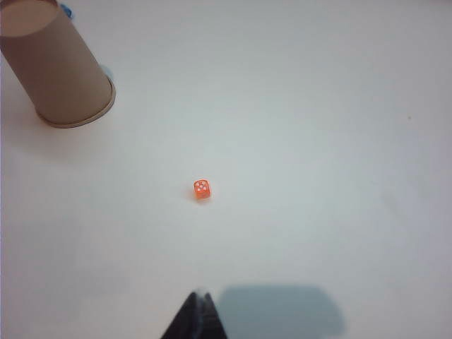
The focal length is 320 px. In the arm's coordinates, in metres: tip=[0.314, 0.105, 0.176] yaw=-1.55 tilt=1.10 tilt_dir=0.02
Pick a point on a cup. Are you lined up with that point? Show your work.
Cup: pixel (60, 70)
Spot straight below the gripper: (218, 335)
Offset right in the image ≈ -0.130 m
Offset up in the image ≈ 0.182 m
Image right, in the arm's axes = (cos(yaw), sin(yaw)) = (cos(-1.55), sin(-1.55)) = (0.021, -1.000)
Image up, in the arm's axes = (-sin(yaw), cos(yaw)) = (1.000, 0.021)
Move = offset right × image right + offset up × image up = -0.130 × (0.021, -1.000) + 0.182 × (1.000, 0.021) = (0.179, 0.134) m
Goal = tip + move = (0.314, 0.105) + (0.179, 0.134) = (0.493, 0.239) m
Distance to move = √(0.179² + 0.134²) = 0.224 m
Lined up (within 0.02 m)? 0.224 ≥ 0.02, so no
